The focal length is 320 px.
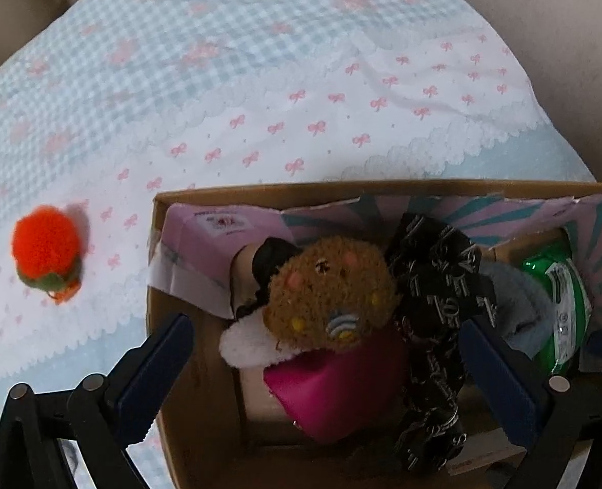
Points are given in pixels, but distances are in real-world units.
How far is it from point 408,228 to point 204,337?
0.418ft

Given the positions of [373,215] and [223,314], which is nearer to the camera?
[373,215]

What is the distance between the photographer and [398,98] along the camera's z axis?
0.824ft

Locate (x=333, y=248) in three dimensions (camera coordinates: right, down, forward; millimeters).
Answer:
(14, 2, 138)

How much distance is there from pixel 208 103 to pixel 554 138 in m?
0.351

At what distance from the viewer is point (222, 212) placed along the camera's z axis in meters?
0.156

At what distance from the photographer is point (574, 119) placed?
0.319 m

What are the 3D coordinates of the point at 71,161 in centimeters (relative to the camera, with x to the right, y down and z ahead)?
(-25.2, -8.5, 27.0)

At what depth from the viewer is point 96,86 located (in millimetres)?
280

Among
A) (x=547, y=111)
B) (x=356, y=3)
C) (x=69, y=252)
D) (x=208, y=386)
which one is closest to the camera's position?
(x=208, y=386)

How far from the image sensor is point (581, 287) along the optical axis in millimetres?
162

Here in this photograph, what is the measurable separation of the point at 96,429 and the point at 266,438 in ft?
0.579

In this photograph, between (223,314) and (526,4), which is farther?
(526,4)

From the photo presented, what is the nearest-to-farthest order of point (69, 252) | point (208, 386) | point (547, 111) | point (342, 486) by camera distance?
point (342, 486) → point (208, 386) → point (69, 252) → point (547, 111)

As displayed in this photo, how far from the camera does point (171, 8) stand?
0.932ft

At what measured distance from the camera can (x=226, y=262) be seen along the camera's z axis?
0.199 meters

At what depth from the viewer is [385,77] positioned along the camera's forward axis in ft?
0.842

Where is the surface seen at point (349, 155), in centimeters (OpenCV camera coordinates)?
(3.8, -7.1, 24.3)

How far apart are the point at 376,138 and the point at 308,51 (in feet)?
0.387

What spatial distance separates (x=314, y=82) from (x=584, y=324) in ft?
0.992

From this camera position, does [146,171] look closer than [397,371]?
No

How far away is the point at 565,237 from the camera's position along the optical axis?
19.9cm

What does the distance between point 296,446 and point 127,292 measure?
18.1cm
